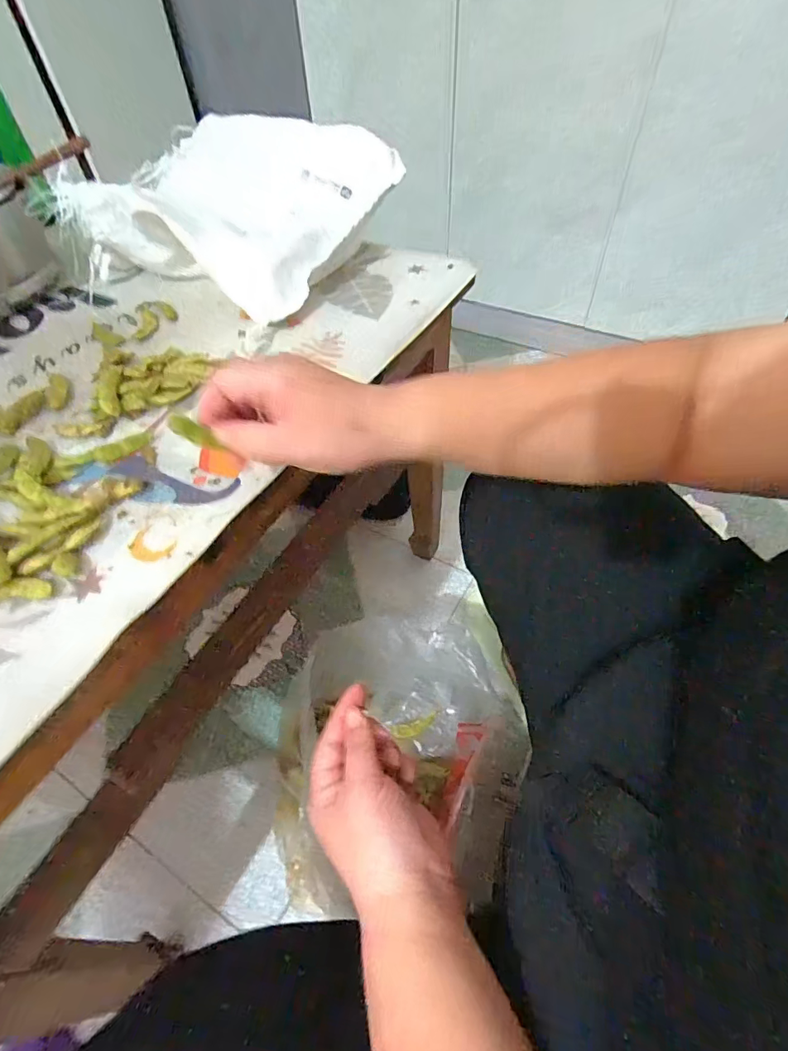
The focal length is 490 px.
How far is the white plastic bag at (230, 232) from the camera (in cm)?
53.4
